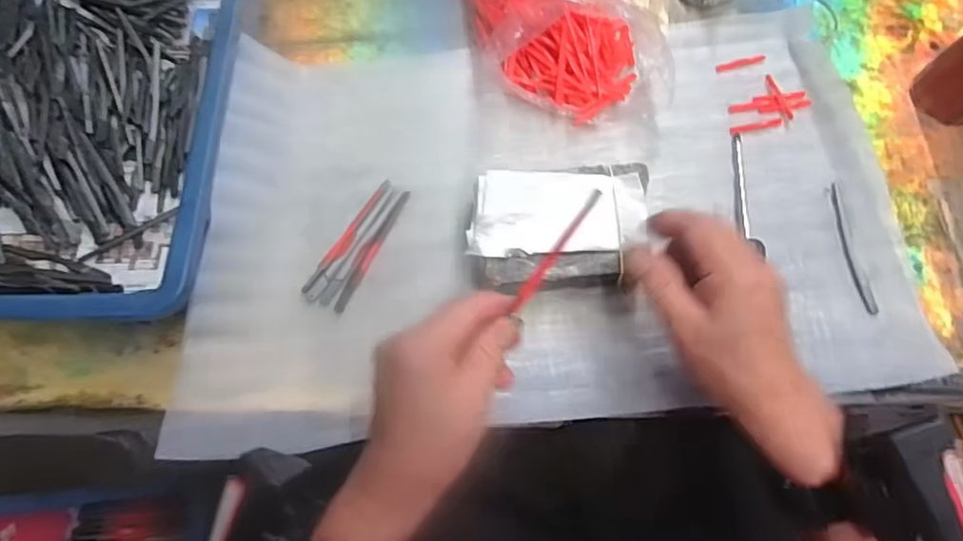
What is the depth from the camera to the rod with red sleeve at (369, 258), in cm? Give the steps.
Edges: (405, 191), (335, 313)
Actual span parallel to the image plane ≈ 10.5 cm
Span in the image = √((405 − 335)² + (313 − 191)²) = 141 px
Focal length ≈ 580 px
Depth = focal length × actual span ÷ span in the image = 580 × 10.5 ÷ 141 = 43.2 cm
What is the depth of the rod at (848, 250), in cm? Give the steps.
Edges: (830, 186), (873, 316)
Actual span parallel to the image plane ≈ 10.5 cm
Span in the image = √((873 − 830)² + (316 − 186)²) = 137 px
Depth = focal length × actual span ÷ span in the image = 580 × 10.5 ÷ 137 = 44.5 cm
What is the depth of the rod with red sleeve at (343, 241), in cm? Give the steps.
Edges: (390, 184), (303, 296)
Actual span parallel to the image plane ≈ 10.7 cm
Span in the image = √((390 − 303)² + (296 − 184)²) = 142 px
Depth = focal length × actual span ÷ span in the image = 580 × 10.7 ÷ 142 = 43.7 cm
